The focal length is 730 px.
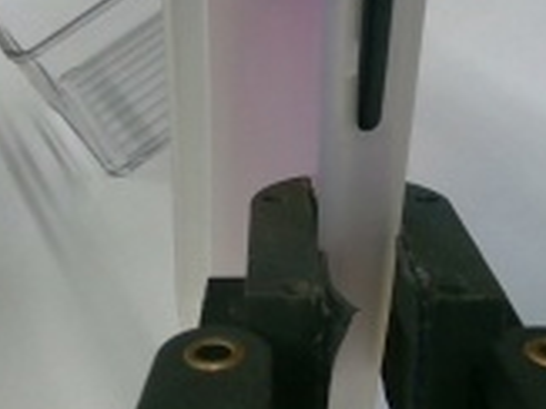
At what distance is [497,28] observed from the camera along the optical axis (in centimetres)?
29.4

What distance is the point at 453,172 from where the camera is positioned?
0.845 feet

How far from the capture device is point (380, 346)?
0.087 meters

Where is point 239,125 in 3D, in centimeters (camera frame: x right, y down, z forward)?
(-0.5, -1.3, 11.7)

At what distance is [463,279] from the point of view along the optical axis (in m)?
0.078

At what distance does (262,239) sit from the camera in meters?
0.087

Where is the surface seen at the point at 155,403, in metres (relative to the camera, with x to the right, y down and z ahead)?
(-0.010, 0.018, 0.064)

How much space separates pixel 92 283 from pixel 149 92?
104 millimetres

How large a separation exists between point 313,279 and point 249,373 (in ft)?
0.047

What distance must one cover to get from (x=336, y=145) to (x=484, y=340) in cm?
2.6

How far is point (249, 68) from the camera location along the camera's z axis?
4.19 inches

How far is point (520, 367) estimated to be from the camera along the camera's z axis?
69mm

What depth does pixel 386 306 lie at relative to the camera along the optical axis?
0.280ft

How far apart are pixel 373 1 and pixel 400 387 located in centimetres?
4.3

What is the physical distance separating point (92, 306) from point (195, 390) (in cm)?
21.9

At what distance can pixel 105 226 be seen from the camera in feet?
0.985

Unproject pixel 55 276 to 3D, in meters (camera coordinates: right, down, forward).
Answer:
(-0.087, 0.029, 0.292)
